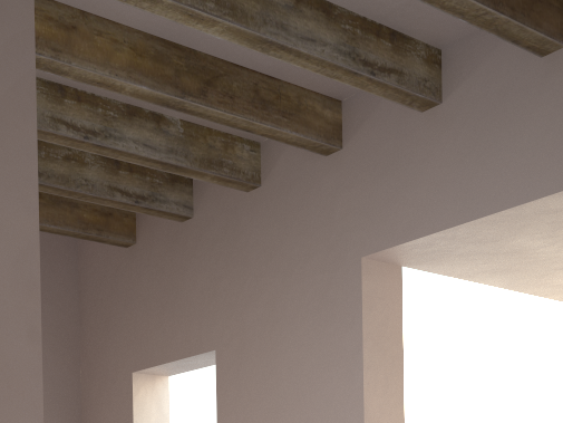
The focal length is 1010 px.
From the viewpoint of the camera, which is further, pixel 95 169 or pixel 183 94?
pixel 95 169

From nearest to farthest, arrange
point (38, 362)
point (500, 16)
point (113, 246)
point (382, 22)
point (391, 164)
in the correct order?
point (38, 362) → point (500, 16) → point (382, 22) → point (391, 164) → point (113, 246)

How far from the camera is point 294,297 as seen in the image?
4.55m

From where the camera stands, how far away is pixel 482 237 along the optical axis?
4045mm

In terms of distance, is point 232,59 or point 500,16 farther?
point 232,59

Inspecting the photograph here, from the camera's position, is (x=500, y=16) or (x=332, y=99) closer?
(x=500, y=16)

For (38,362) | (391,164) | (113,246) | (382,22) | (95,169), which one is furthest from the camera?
(113,246)

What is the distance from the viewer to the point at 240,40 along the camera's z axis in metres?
3.60

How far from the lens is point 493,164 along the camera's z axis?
3835 millimetres

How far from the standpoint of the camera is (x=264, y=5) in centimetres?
361

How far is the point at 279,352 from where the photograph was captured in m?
4.56

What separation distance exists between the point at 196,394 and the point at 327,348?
5.01 meters

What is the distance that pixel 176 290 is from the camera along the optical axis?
5280 mm

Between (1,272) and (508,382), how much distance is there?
668 cm

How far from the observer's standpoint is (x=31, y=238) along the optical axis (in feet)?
2.78

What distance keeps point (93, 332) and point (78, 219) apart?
750 mm

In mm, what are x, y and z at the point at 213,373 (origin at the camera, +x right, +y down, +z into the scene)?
(-620, 1407, 9319)

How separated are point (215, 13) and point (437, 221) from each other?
3.68ft

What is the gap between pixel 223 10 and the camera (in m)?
3.49

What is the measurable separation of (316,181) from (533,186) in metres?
1.15

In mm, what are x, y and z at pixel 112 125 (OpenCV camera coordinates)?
(-687, -328, 4427)

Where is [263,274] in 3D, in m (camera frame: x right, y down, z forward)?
(-0.08, 0.27, 4.75)

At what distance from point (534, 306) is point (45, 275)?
3.31 metres
